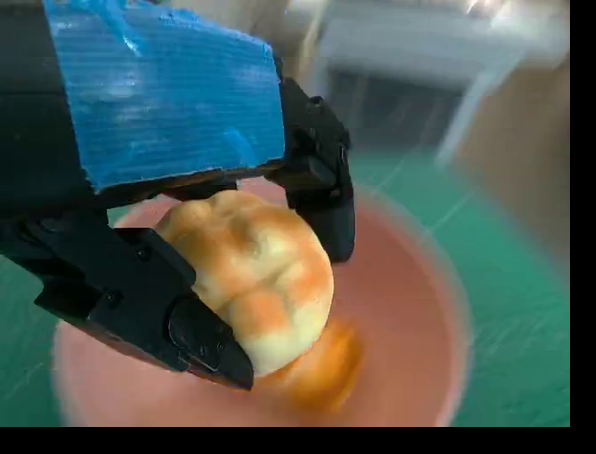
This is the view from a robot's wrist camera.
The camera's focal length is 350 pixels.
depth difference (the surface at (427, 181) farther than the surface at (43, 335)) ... 22 cm
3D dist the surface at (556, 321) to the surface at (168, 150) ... 38 cm
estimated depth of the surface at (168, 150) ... 6 cm
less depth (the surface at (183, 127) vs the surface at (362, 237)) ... the surface at (183, 127)
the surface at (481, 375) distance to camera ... 26 cm
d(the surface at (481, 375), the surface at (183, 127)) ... 30 cm
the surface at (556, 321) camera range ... 31 cm
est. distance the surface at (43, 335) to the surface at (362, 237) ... 25 cm
